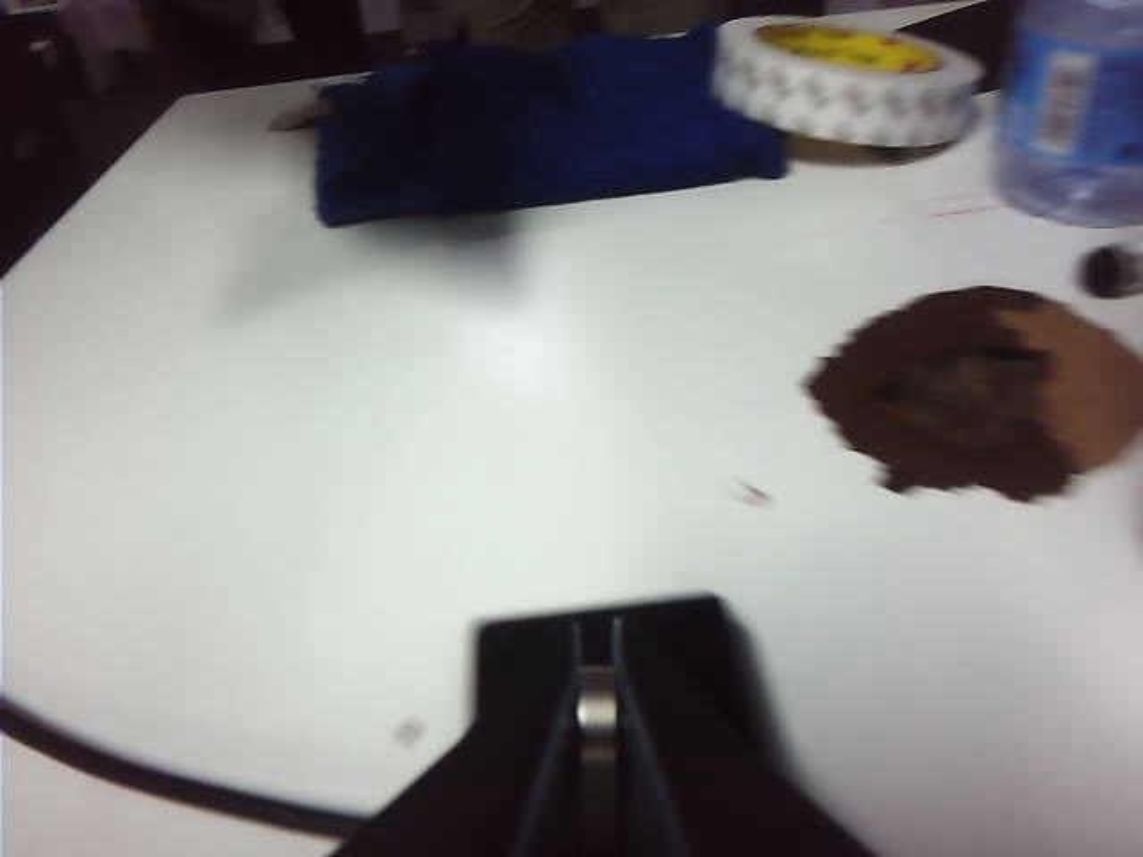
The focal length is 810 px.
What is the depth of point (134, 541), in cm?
21.1
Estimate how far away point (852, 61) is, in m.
0.392
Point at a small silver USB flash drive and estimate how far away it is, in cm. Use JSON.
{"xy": [595, 706], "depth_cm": 9.2}
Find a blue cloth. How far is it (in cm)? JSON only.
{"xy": [534, 127], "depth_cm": 38.5}
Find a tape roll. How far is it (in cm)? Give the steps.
Pixel: (847, 74)
Edge pixels: (716, 61), (971, 106)
Apparent size = sqrt((971 - 716)^2 + (106 - 61)^2) = 259 px
Actual size: about 11.0 cm
Distance = focal length * actual size / apparent size = 810 * 11.0 / 259 = 34.4 cm
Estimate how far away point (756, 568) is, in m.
0.183
